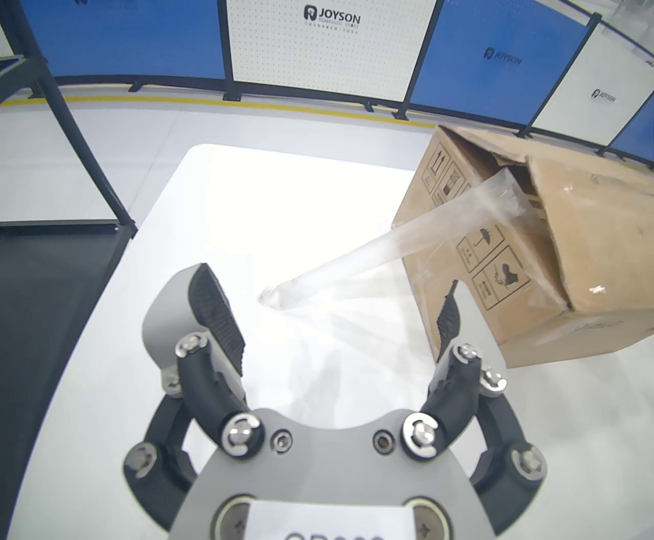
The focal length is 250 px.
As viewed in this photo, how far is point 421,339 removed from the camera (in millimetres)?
293

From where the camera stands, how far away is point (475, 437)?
0.784 feet

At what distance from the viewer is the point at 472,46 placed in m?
1.757

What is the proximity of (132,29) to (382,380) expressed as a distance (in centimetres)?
259.3

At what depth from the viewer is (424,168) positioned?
29.6 centimetres

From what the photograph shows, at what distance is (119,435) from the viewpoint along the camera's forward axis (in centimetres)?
19.4

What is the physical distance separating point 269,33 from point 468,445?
2405 millimetres

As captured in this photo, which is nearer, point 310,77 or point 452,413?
point 452,413

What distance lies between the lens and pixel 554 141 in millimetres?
2463

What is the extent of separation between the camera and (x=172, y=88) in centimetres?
190.3

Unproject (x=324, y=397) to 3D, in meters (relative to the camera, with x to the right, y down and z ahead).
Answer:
(-0.007, 0.126, 0.240)

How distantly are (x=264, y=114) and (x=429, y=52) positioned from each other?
136.6 centimetres

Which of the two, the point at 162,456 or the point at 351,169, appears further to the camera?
the point at 351,169

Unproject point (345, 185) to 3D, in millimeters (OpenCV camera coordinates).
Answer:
(27, -157, 453)

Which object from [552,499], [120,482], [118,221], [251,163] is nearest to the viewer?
[120,482]

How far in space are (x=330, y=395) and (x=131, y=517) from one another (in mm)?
182

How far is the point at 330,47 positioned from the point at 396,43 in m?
0.492

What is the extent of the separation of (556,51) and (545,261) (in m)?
2.972

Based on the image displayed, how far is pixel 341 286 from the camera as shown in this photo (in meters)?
0.322

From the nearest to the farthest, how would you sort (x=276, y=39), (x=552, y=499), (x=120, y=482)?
(x=120, y=482), (x=552, y=499), (x=276, y=39)

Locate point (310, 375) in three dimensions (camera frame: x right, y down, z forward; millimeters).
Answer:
(-21, 109, 251)

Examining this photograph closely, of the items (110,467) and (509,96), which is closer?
(110,467)

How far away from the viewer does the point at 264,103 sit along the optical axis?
1997mm
